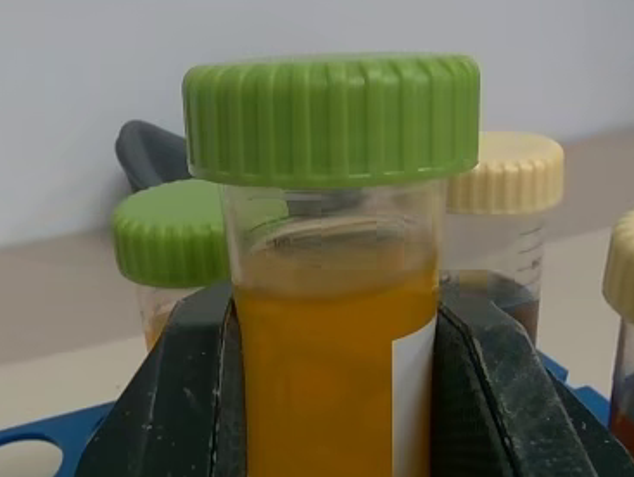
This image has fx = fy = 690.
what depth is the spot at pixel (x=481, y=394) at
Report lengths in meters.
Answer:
Roughly 0.069 m.
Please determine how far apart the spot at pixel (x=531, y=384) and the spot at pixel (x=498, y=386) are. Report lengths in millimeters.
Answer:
Around 3 mm.
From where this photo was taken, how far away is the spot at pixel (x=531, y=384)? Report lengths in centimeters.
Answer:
6.9 cm or so.
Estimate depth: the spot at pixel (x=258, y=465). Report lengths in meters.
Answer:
It's about 0.082 m away.
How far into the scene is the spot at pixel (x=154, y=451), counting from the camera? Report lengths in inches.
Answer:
I'd estimate 2.4 in.
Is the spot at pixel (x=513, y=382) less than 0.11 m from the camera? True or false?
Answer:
True.
